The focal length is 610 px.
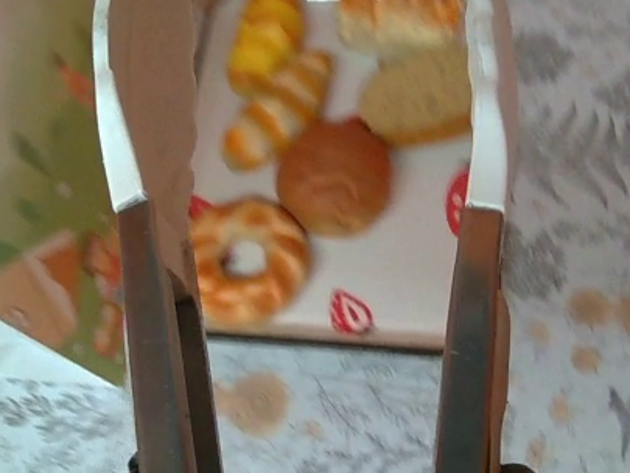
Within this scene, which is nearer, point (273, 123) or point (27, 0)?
point (27, 0)

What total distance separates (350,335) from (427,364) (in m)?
0.059

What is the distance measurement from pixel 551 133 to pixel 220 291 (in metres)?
0.303

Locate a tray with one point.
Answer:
(411, 266)

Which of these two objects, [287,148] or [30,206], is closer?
[30,206]

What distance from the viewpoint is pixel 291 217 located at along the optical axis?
0.473 m

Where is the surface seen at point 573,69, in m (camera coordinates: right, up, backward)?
(0.225, 0.145, -0.542)

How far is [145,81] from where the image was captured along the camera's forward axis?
0.110 metres

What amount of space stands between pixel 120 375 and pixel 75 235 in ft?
0.395

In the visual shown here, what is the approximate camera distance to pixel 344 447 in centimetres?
41.2

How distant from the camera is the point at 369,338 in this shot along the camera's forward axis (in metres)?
0.442

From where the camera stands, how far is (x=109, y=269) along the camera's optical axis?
424 millimetres

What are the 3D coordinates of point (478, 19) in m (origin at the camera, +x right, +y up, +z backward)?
(0.028, 0.037, -0.106)

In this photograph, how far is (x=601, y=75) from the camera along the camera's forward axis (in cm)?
53.5

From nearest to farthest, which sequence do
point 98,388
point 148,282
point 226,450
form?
point 148,282
point 226,450
point 98,388

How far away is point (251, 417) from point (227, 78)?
302 mm

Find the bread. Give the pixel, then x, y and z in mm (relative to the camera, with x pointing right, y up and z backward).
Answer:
[338,171], at (17, 47, -455)

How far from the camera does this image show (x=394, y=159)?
512 mm

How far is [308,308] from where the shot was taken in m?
0.458
